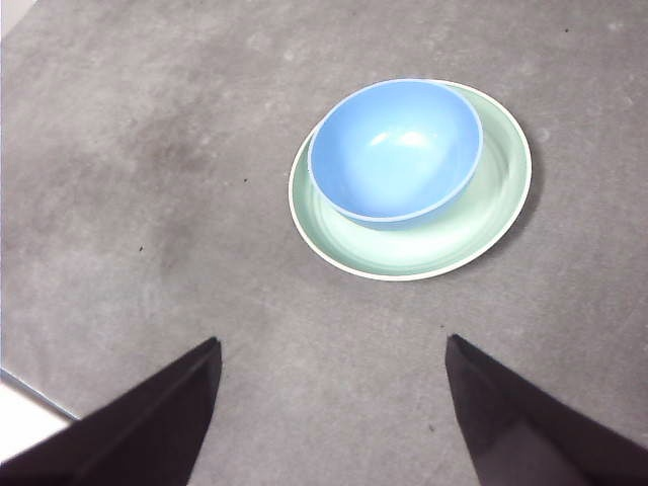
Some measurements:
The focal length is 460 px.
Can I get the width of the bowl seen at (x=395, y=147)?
132 mm

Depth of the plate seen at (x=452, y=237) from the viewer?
371 mm

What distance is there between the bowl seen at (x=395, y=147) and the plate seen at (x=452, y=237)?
111 mm

